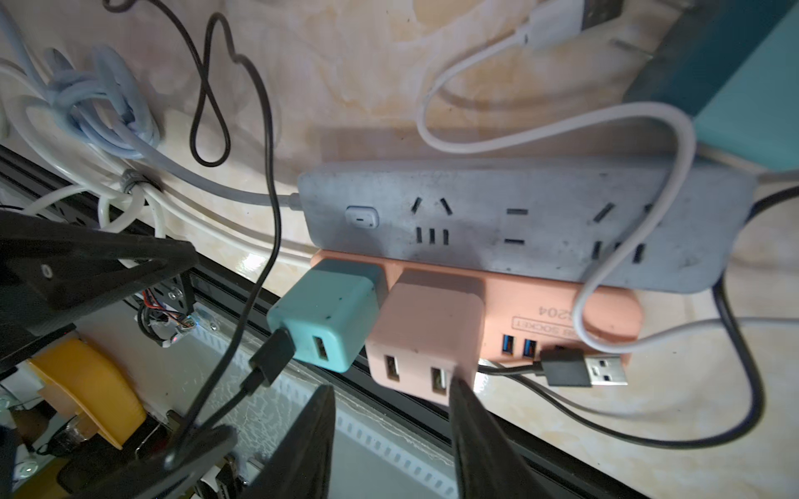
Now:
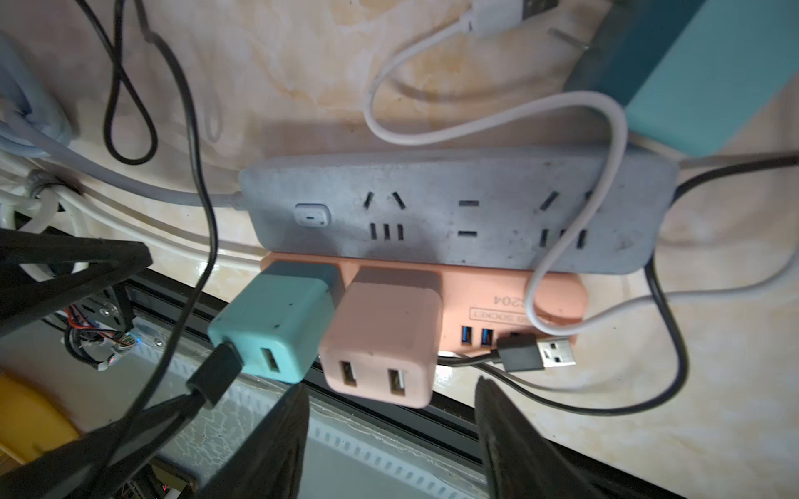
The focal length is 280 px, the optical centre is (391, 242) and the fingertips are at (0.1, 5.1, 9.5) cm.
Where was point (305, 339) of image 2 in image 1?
[351, 333]
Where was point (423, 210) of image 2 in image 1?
[470, 216]
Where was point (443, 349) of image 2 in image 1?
[483, 356]
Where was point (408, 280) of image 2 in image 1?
[451, 284]
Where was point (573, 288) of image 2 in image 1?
[627, 304]
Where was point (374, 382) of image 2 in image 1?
[417, 379]
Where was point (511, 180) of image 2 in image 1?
[563, 190]
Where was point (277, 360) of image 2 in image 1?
[327, 349]
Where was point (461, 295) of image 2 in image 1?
[505, 303]
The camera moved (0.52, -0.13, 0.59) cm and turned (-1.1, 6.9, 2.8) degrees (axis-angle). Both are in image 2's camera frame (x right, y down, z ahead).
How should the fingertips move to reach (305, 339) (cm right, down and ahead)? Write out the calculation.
Match in image 1: (351, 333)
Lens distortion: small
Corrected for the turn = (351, 333) rotated by (1.1, -6.9, -2.8) degrees = (321, 332)
Shift in x = 321 - 305 = 16 px
Pixels from centre = 321 - 391 = -70 px
Depth = (focal length * move right - pixels from centre * move ahead) / shift = (280 * 0.52 - (-70) * 0.59) / 16 = (145.6 - (-41.3)) / 16 = 186.9 / 16 = 11.7 cm
Right of the camera ~ -3.6 cm
Down from the camera ~ 3.8 cm
From the fingertips = (right, down, depth) - fingertips = (-3.6, 3.8, 11.7) - (0.1, 5.1, 9.5) = (-3.7, -1.3, 2.2) cm
Is that point where the fingertips would close? no
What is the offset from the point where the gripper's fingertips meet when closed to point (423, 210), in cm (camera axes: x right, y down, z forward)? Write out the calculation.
Match in image 1: (470, 216)
Lens distortion: small
Corrected for the turn = (470, 216) rotated by (1.1, -6.9, -2.8) degrees = (433, 208)
Shift in x = 433 - 423 = 10 px
Pixels from centre = 433 - 391 = 42 px
Depth = (focal length * move right - pixels from centre * move ahead) / shift = (280 * 0.52 - 42 * 0.59) / 10 = (145.6 - 24.78) / 10 = 120.82 / 10 = 12.1 cm
Right of the camera = (x - centre x) * depth / focal length = (423 - 391) * 12.1 / 280 = 1.4 cm
Down from the camera = (y - centre y) * depth / focal length = (210 - 242) * 12.1 / 280 = -1.4 cm
From the fingertips = (right, down, depth) - fingertips = (1.4, -1.4, 12.1) - (0.1, 5.1, 9.5) = (1.3, -6.5, 2.6) cm
Is that point where the fingertips would close? no
